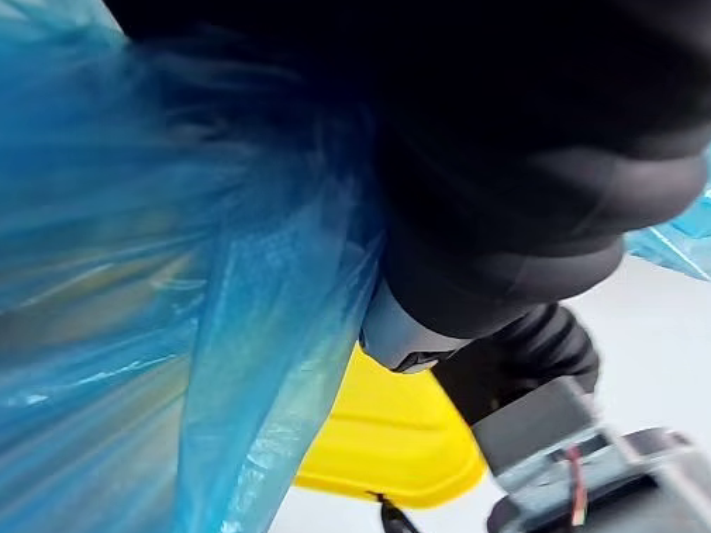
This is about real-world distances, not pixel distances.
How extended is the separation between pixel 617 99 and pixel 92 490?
18.5cm

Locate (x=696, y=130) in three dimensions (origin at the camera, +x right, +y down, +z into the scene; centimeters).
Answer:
(4.4, -1.8, 5.2)

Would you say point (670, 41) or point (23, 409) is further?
point (23, 409)

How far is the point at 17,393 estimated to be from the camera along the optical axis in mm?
150

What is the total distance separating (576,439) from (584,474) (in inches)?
0.42

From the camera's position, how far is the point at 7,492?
0.143 m

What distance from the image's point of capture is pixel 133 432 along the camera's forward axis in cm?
16.2

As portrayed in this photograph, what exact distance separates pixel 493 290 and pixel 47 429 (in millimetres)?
155

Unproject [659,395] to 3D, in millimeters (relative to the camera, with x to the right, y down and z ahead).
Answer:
(251, 107, 322)

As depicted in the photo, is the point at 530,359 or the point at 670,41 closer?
the point at 670,41

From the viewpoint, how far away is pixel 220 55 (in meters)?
0.121

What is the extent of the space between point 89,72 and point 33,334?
86 mm

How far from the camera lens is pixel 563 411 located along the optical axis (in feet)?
0.383

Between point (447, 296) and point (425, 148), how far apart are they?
0.034 metres

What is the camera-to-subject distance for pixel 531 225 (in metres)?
0.064

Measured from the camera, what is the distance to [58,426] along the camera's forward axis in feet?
0.504

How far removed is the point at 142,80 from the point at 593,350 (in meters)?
0.164

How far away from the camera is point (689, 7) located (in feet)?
0.130

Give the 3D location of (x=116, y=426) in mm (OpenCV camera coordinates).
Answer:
(-85, 58, 161)

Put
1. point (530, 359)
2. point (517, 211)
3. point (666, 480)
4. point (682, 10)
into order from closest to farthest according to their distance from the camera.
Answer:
point (682, 10), point (517, 211), point (666, 480), point (530, 359)

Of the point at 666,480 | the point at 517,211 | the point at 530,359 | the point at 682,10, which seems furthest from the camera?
the point at 530,359

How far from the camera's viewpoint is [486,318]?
96 millimetres

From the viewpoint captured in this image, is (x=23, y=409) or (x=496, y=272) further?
(x=23, y=409)
